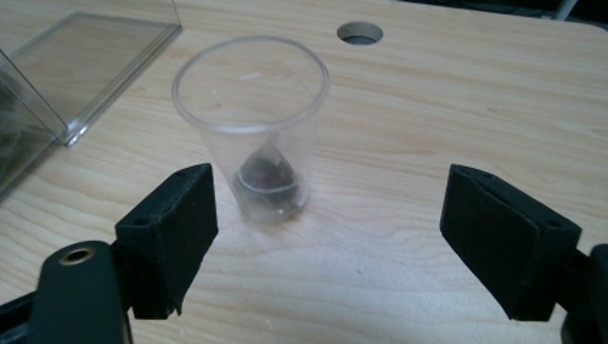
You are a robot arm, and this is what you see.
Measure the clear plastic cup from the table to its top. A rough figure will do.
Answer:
93 mm.
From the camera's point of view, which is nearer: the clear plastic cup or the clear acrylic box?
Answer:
The clear plastic cup.
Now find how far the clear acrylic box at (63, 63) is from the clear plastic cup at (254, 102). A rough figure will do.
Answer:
207 mm.
